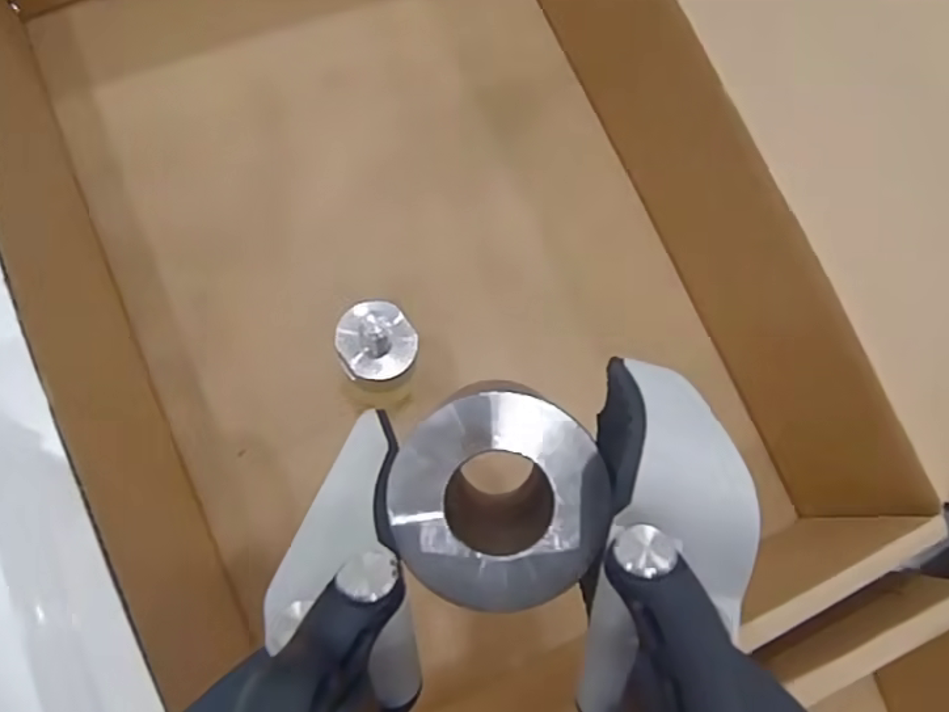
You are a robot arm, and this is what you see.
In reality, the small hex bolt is 0.024 metres wide.
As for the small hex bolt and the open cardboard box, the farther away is the open cardboard box.
